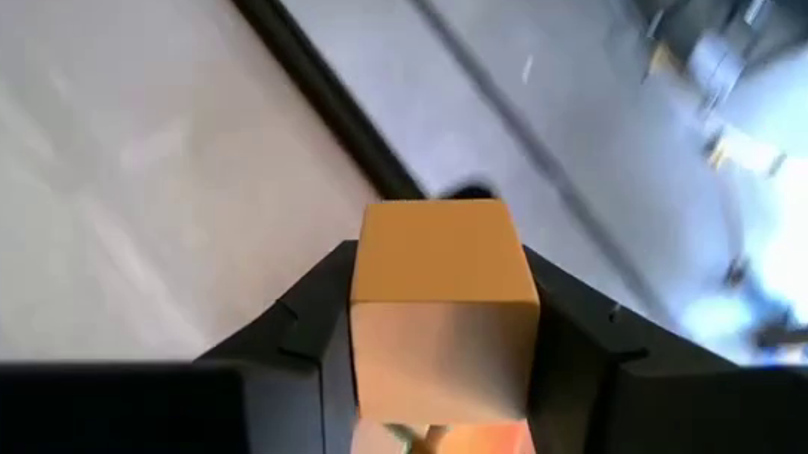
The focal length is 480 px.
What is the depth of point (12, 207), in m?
0.235
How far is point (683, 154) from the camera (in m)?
2.426
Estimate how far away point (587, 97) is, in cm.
215.3
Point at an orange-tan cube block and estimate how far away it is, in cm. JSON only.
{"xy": [444, 298], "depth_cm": 8.0}
